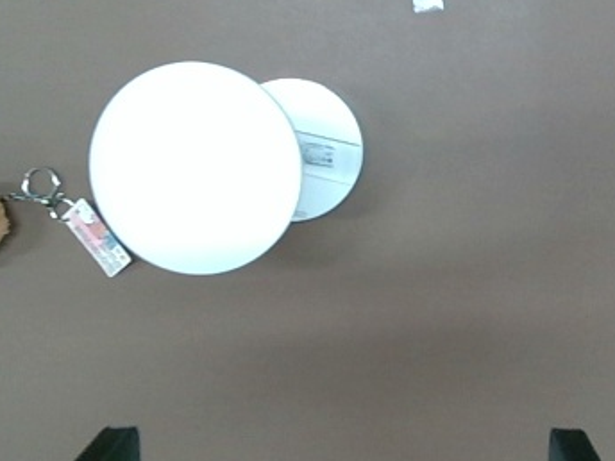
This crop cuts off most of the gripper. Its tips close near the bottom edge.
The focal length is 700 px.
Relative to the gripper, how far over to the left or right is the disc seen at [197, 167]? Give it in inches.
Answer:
3.8 to the left
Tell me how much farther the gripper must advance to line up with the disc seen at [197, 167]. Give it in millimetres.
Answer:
221
